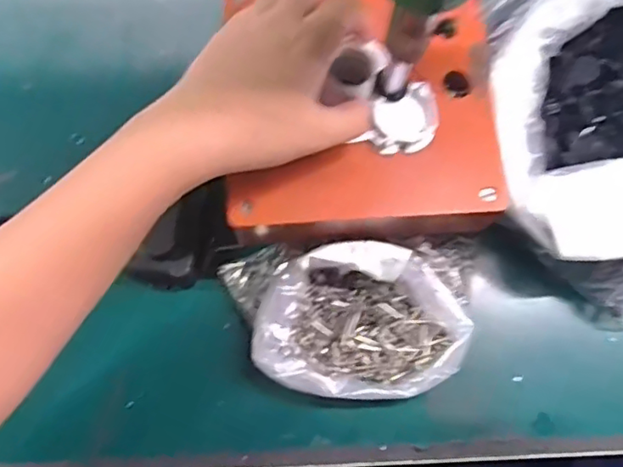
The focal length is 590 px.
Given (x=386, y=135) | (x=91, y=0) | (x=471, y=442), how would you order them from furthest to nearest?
1. (x=91, y=0)
2. (x=471, y=442)
3. (x=386, y=135)

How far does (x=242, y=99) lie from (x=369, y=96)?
0.300 feet

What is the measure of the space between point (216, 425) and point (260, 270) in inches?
3.89

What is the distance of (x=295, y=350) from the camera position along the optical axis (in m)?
0.348

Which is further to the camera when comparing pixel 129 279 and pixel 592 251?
pixel 129 279

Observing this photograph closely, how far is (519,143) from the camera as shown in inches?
13.09

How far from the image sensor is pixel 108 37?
16.41 inches

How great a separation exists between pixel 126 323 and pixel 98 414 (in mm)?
57

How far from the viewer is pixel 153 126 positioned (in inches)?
10.32

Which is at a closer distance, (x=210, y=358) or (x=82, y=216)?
(x=82, y=216)

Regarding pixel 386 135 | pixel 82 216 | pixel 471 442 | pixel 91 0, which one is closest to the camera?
pixel 82 216

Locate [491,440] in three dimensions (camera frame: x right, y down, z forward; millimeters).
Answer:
(108, 123, 351)

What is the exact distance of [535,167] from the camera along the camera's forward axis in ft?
1.088

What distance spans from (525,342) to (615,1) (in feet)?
0.680

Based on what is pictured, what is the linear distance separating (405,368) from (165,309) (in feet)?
0.500

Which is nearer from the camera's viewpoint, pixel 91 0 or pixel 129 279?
pixel 129 279

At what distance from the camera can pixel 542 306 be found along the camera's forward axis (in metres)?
0.376

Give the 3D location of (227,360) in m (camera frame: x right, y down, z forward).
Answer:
(-0.053, 0.079, 0.367)

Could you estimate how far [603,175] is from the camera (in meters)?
0.344

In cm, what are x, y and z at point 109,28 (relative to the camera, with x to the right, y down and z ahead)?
(-14.4, -14.5, 41.8)

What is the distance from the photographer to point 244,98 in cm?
26.0

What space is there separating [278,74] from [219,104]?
0.103 feet

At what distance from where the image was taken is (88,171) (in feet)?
0.864
